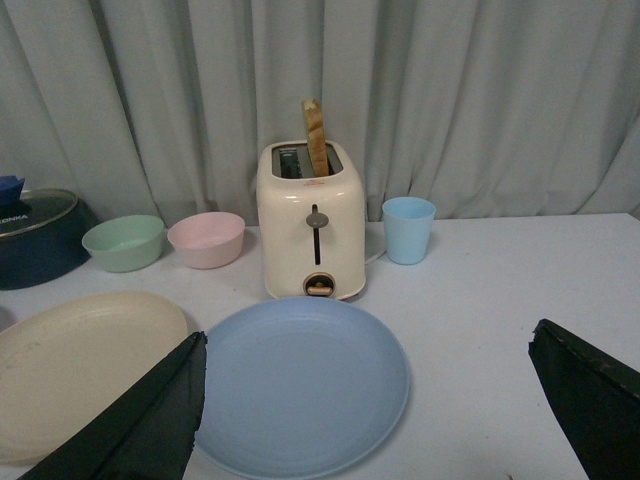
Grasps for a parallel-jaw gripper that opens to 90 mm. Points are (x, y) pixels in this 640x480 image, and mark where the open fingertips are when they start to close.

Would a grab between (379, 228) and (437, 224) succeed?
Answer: Yes

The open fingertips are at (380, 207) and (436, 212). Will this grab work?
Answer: No

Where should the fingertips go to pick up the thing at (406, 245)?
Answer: [[376, 219], [437, 225]]

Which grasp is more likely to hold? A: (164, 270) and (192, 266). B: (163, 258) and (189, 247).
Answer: B

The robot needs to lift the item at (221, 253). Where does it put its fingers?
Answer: [[164, 250], [190, 245]]

